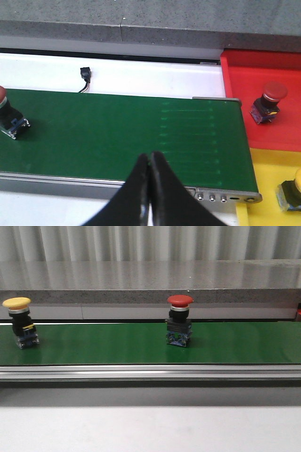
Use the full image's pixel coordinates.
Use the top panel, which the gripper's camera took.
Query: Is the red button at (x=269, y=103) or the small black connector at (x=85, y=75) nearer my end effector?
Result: the red button
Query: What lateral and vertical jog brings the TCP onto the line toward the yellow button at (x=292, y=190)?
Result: right 7.4 inches, then down 5.7 inches
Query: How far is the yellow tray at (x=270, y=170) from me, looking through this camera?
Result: 14.6 inches
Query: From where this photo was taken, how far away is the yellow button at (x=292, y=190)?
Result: 12.3 inches
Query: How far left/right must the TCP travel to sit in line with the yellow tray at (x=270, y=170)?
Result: right 7.4 inches
